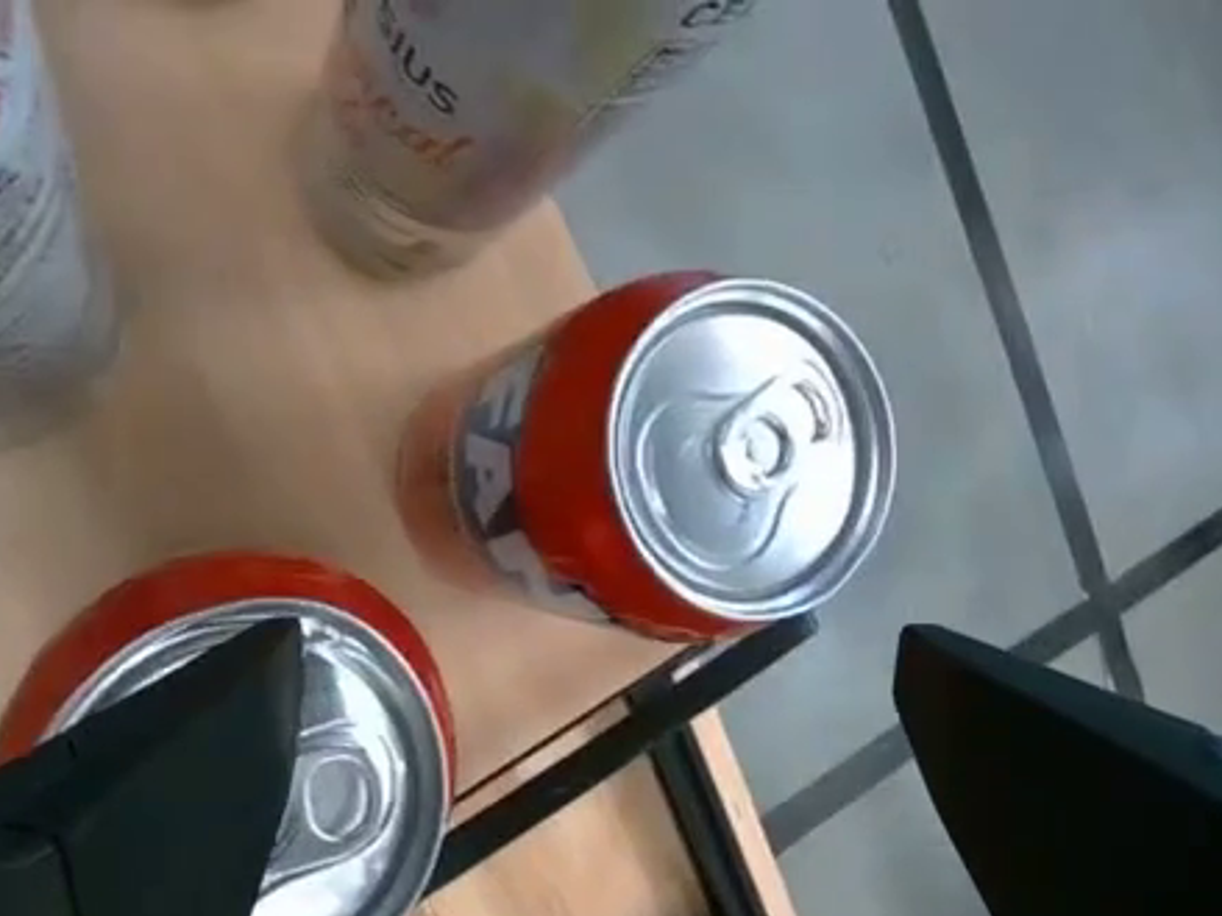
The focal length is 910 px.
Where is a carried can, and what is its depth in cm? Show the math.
Position in the image: (647, 463)
Endpoints: (647, 279), (647, 633)
Apparent size = 633 - 279 = 354 px
Physical size ≈ 5.7 cm
Distance from the camera = focal length · physical size / apparent size = 910 · 5.7 / 354 = 14.7 cm
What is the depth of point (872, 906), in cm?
163.8
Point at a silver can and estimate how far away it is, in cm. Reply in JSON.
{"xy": [480, 87], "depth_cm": 14.1}
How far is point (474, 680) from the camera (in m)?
0.252
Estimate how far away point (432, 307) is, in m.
0.249
